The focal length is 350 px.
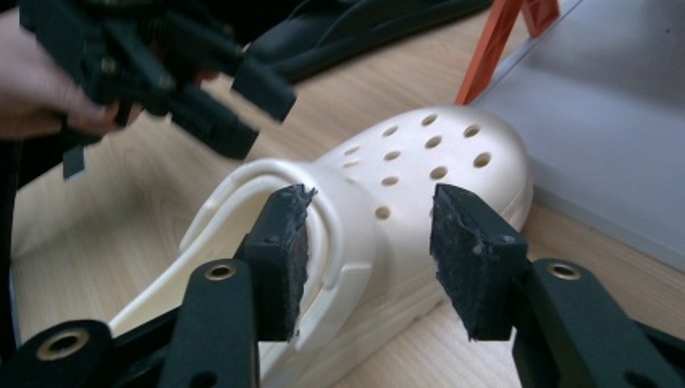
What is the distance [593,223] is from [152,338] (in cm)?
22.3

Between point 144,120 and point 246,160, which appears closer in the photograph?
point 246,160

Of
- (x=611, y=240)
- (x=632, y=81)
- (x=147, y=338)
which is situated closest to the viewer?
(x=147, y=338)

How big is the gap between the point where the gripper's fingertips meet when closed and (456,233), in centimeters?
3.4

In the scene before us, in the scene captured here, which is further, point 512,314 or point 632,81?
point 632,81

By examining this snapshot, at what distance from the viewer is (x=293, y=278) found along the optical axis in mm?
77

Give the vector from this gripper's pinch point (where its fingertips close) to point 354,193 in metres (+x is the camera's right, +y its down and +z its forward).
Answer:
(-0.004, -0.007, 0.023)

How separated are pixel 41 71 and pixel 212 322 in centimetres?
19.6

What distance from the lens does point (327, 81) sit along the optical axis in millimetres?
339

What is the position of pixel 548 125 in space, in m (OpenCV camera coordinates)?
(0.141, -0.047, 0.238)

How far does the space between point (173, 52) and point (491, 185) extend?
0.194 meters

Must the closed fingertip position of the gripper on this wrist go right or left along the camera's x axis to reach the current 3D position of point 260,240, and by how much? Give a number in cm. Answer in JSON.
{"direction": "left", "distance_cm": 2.6}

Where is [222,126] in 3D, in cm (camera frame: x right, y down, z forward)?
(-5.7, -3.2, 16.8)

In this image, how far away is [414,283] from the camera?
165 mm

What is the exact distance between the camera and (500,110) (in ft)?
0.837

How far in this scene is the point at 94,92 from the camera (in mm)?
153

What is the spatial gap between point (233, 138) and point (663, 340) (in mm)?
162

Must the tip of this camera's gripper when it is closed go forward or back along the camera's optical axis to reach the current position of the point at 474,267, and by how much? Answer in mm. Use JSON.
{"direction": "back", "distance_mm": 37}

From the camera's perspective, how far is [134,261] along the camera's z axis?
0.259 meters

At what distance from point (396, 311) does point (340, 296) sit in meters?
0.056

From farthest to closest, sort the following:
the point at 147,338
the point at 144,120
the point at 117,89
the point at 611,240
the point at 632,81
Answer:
the point at 144,120, the point at 632,81, the point at 611,240, the point at 117,89, the point at 147,338

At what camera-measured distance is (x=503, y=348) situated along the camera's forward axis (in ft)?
0.566

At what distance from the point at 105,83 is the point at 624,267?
0.267 m

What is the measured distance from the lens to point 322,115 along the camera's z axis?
31.0cm

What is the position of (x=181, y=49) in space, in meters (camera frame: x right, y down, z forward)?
(-0.095, -0.086, 0.207)

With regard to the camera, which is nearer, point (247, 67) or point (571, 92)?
point (247, 67)

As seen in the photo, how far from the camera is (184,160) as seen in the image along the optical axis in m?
0.315
